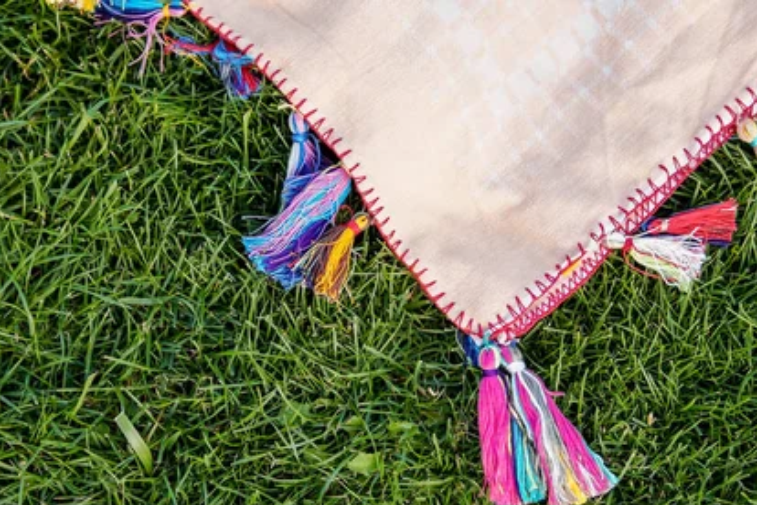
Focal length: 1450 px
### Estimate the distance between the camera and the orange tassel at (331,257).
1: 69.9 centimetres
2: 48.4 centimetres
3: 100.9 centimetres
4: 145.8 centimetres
1

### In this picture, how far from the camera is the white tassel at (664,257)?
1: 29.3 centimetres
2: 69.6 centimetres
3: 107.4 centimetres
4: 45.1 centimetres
2

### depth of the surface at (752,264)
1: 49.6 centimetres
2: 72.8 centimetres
2

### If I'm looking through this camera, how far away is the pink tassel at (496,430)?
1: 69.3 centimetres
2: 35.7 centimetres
1

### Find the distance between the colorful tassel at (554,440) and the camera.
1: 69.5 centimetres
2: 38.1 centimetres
1

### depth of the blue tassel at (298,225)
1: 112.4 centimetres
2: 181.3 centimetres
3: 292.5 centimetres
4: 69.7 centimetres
4

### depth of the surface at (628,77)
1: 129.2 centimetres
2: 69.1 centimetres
2

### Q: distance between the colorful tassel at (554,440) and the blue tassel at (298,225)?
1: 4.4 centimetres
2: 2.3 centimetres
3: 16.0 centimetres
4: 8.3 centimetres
3

